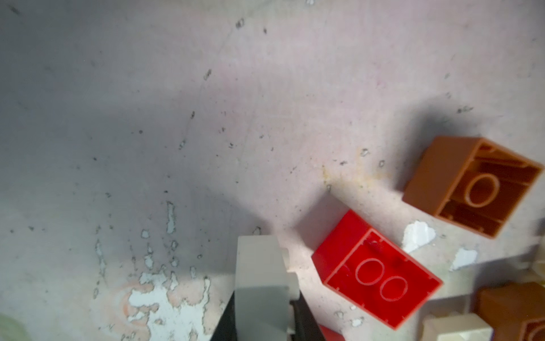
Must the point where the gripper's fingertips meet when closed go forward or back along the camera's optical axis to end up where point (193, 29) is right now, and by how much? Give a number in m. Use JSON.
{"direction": "back", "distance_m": 0.018}

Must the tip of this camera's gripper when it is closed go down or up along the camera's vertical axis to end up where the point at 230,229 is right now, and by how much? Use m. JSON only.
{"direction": "up", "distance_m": 0.029}

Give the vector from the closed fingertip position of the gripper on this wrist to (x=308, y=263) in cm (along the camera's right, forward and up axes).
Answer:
(2.5, 1.5, 0.9)

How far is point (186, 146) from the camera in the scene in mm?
88

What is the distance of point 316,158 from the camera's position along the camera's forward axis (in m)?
0.093

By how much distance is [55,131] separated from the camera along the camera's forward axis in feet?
0.274

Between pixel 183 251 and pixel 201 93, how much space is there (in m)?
0.075

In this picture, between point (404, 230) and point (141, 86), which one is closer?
point (141, 86)

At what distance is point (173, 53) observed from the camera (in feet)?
0.256

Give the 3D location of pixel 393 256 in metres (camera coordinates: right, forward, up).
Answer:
(0.059, 0.089, -0.031)

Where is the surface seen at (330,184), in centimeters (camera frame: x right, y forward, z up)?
(3.3, 9.7, 0.0)

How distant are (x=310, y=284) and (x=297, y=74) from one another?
0.343 feet

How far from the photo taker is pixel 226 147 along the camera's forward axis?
89 mm

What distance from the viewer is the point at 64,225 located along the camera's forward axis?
0.312 ft

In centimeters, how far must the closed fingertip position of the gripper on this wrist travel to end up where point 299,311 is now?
2.3

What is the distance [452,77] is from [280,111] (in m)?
0.080

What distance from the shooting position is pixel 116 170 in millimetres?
89

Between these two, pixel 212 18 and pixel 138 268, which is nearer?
pixel 212 18

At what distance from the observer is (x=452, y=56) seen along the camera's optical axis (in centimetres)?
8.4

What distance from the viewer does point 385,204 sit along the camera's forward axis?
0.102m

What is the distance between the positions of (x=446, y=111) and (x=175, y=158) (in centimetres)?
12.9

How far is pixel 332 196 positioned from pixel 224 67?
2.99 inches

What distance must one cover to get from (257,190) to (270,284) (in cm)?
4.1

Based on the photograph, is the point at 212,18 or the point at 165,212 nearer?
the point at 212,18

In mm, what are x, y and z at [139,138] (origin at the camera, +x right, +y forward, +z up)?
(-57, 86, 19)
